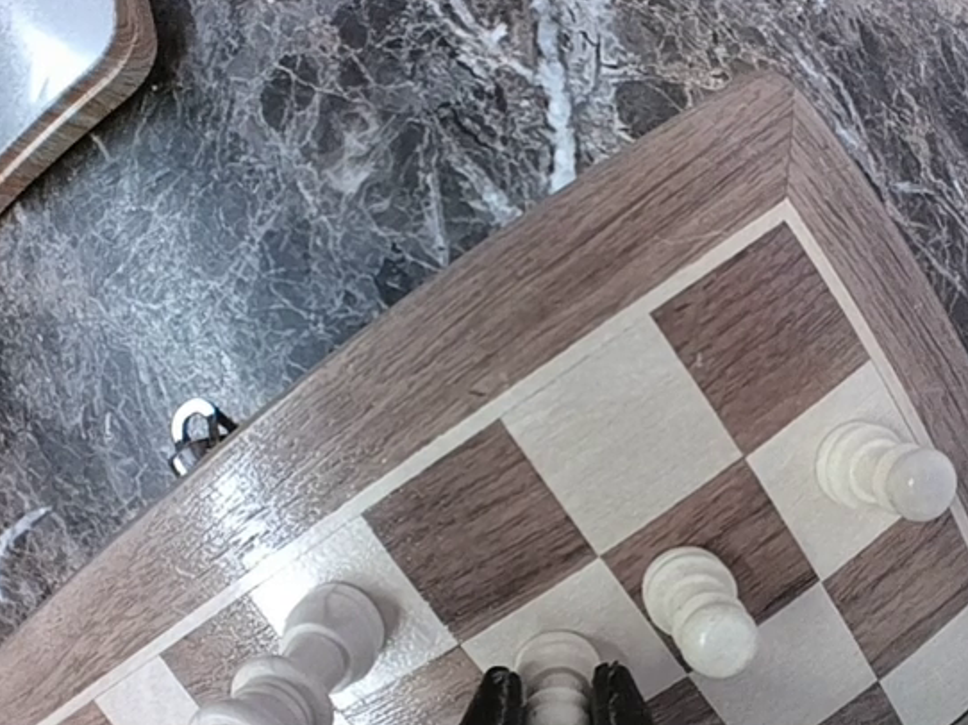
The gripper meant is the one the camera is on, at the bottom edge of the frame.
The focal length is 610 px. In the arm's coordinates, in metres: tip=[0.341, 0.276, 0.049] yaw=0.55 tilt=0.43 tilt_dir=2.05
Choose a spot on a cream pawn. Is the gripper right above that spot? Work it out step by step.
Cream pawn: pixel (559, 693)
Where the gripper would land: (554, 664)
Gap right in the image ~ 0.000 m
Gap up in the image ~ 0.004 m
Image right, in the arm's axes = (cos(yaw), sin(yaw)) = (cos(0.55), sin(0.55)) = (0.853, 0.523)
Image up, in the arm's axes = (-sin(yaw), cos(yaw)) = (-0.523, 0.853)
Move = gap right * image right + gap up * image up = 0.000 * (0.853, 0.523) + 0.004 * (-0.523, 0.853) = (-0.002, 0.003) m
Target = tip + move = (0.341, 0.276) + (-0.002, 0.003) = (0.339, 0.279) m
Distance to move = sqrt((-0.002)**2 + 0.003**2) = 0.004 m
Lined up (within 0.02 m)? 0.004 < 0.02, so yes
